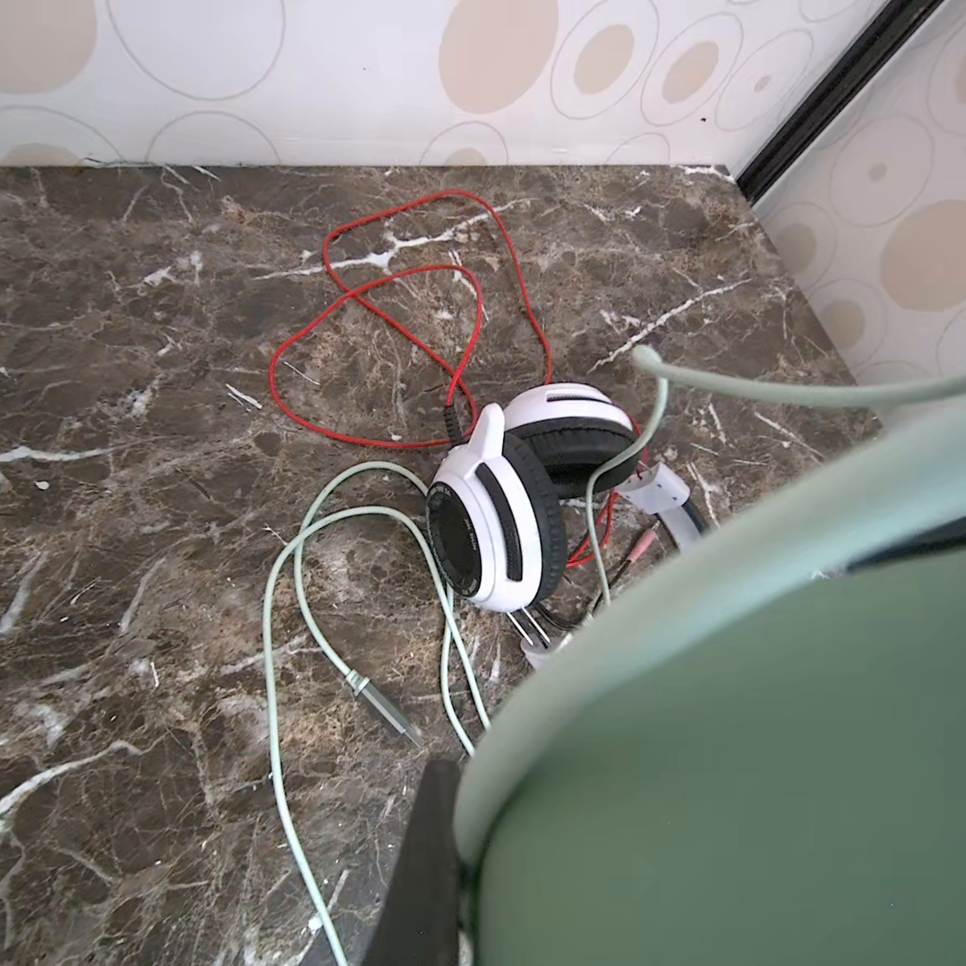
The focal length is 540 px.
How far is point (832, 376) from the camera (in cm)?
59.7
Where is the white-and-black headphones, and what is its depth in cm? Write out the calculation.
Location: (536, 447)
Edge pixels: (461, 594), (574, 383)
Apparent size = √((574 - 461)² + (594 - 383)²) = 239 px
True size ≈ 14.0 cm
Distance from the camera = focal length · true size / apparent size = 540 · 14.0 / 239 = 31.6 cm
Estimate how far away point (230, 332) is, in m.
0.373
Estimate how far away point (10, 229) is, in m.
0.347
